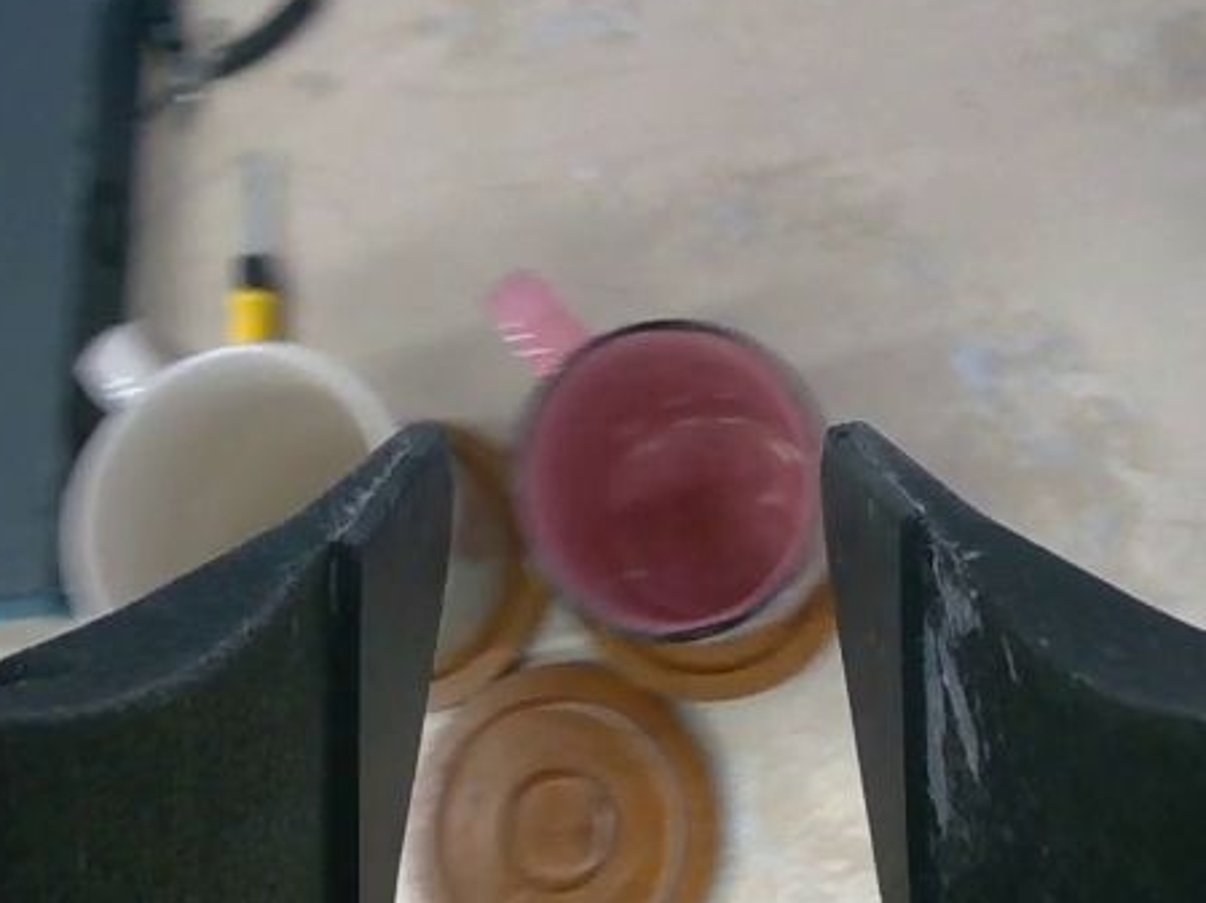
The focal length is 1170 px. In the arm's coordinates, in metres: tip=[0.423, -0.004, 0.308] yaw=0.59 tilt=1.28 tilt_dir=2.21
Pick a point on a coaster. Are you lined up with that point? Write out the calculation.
Coaster: pixel (566, 834)
Spot straight below the gripper: (756, 616)
Error right in the image ≈ -0.080 m
Error up in the image ≈ -0.056 m
Image right, in the arm's axes = (cos(yaw), sin(yaw)) = (cos(0.59), sin(0.59)) = (0.831, 0.556)
Image up, in the arm's axes = (-sin(yaw), cos(yaw)) = (-0.556, 0.831)
Move = error right × image right + error up × image up = -0.080 × (0.831, 0.556) + (-0.056) × (-0.556, 0.831) = (-0.035, -0.091) m
New position = tip + move = (0.423, -0.004) + (-0.035, -0.091) = (0.388, -0.095) m
Length of the move = √((-0.035)² + (-0.091)²) = 0.097 m
Lined up (within 0.02 m)? 0.097 ≥ 0.02, so no
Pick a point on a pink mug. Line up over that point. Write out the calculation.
Pink mug: pixel (671, 427)
Spot straight below the gripper: (756, 616)
Error right in the image ≈ -0.036 m
Error up in the image ≈ 0.078 m
Image right, in the arm's axes = (cos(yaw), sin(yaw)) = (cos(0.59), sin(0.59)) = (0.831, 0.556)
Image up, in the arm's axes = (-sin(yaw), cos(yaw)) = (-0.556, 0.831)
Move = error right × image right + error up × image up = -0.036 × (0.831, 0.556) + 0.078 × (-0.556, 0.831) = (-0.073, 0.045) m
New position = tip + move = (0.423, -0.004) + (-0.073, 0.045) = (0.350, 0.041) m
Length of the move = √((-0.073)² + 0.045²) = 0.086 m
Lined up to begin with (within 0.02 m)? 0.086 ≥ 0.02, so no
